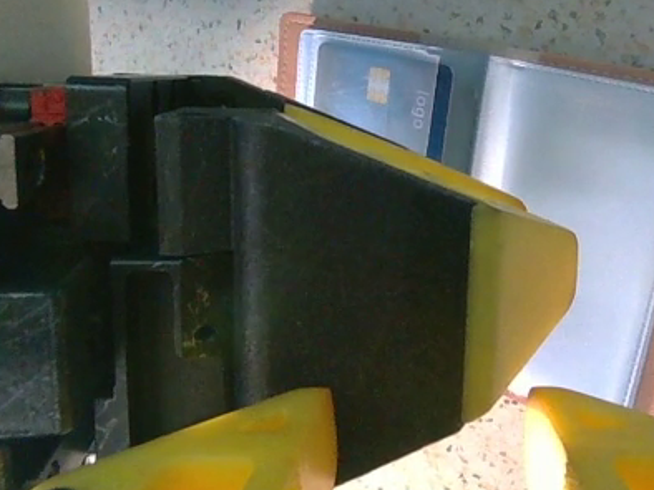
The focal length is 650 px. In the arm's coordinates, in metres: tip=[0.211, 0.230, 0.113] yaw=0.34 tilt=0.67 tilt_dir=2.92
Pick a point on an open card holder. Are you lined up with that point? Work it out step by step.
Open card holder: at (583, 190)
Where the gripper would land if lowered vertically: (441, 411)
Gap right in the picture ≈ -0.013 m, ignoring height (the point only appears right of the landing spot because of the viewpoint)
Gap up in the picture ≈ 0.020 m
Picture right, in the arm's axes = (cos(yaw), sin(yaw)) = (cos(0.34), sin(0.34)) = (0.943, 0.333)
Picture up, in the arm's axes = (-sin(yaw), cos(yaw)) = (-0.333, 0.943)
Move = gap right × picture right + gap up × picture up = -0.013 × (0.943, 0.333) + 0.020 × (-0.333, 0.943) = (-0.019, 0.015) m
Target = tip + move = (0.211, 0.230) + (-0.019, 0.015) = (0.192, 0.245) m
Length of the move = √((-0.019)² + 0.015²) = 0.024 m
Lined up (within 0.02 m)? 0.024 ≥ 0.02, so no
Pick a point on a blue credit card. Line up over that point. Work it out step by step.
Blue credit card: at (384, 98)
Where the gripper would land if lowered vertically: (441, 411)
Gap right in the picture ≈ -0.077 m
Gap up in the picture ≈ 0.046 m
Picture right, in the arm's axes = (cos(yaw), sin(yaw)) = (cos(0.34), sin(0.34)) = (0.943, 0.333)
Picture up, in the arm's axes = (-sin(yaw), cos(yaw)) = (-0.333, 0.943)
Move = gap right × picture right + gap up × picture up = -0.077 × (0.943, 0.333) + 0.046 × (-0.333, 0.943) = (-0.088, 0.018) m
Target = tip + move = (0.211, 0.230) + (-0.088, 0.018) = (0.123, 0.248) m
Length of the move = √((-0.088)² + 0.018²) = 0.090 m
Already lined up (within 0.02 m)? 0.090 ≥ 0.02, so no
